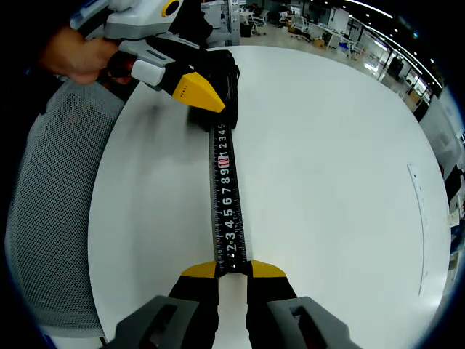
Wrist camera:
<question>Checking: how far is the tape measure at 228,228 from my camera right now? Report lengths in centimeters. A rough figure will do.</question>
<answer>Around 11 centimeters.</answer>
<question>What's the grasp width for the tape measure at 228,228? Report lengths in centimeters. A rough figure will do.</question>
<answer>I'd put it at 2 centimeters.</answer>
